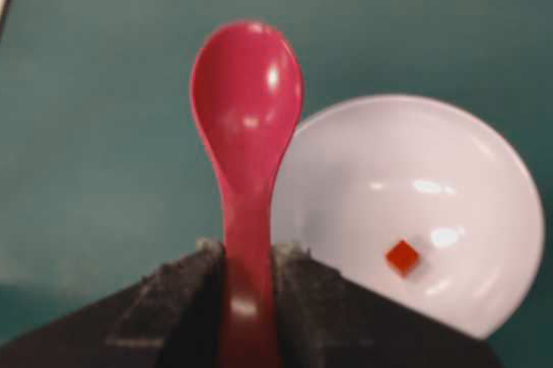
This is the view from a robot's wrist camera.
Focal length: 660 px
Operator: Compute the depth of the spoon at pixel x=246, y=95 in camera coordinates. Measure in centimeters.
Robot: Its depth is about 16.7 centimeters.
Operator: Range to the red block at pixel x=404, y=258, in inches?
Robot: Its depth is about 15.3 inches.
